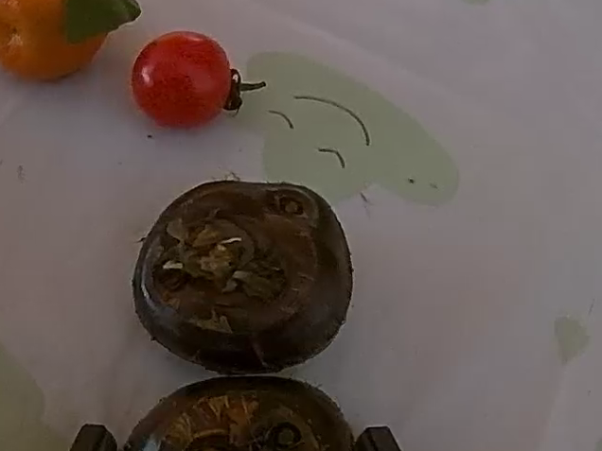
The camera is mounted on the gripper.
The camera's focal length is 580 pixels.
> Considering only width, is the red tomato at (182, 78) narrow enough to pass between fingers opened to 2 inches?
yep
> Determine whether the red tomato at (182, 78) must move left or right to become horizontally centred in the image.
right
